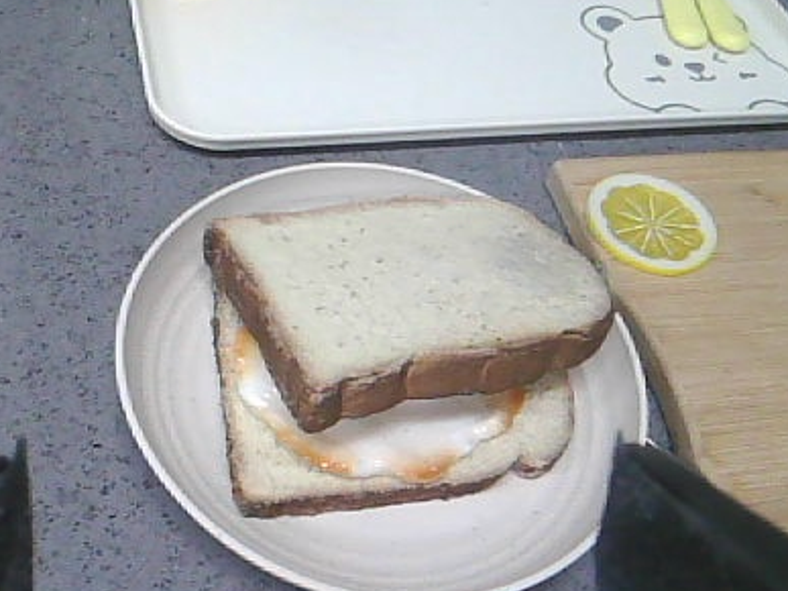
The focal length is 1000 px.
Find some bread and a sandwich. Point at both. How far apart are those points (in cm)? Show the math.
Bread: pixel (375, 304), depth ≈ 35.0 cm
Sandwich: pixel (402, 337), depth ≈ 33.7 cm
Gap across the image ≈ 1.3 cm
Depth gap = 35.0 - 33.7 = 1.3 cm
Straight-line distance = sqrt(gap across the image^2 + depth gap^2) = sqrt(1.3^2 + 1.3^2) = 1.8 cm
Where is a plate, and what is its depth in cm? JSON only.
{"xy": [475, 549], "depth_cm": 34.9}
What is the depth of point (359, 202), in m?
0.408
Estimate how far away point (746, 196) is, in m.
0.477
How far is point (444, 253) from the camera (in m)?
0.383
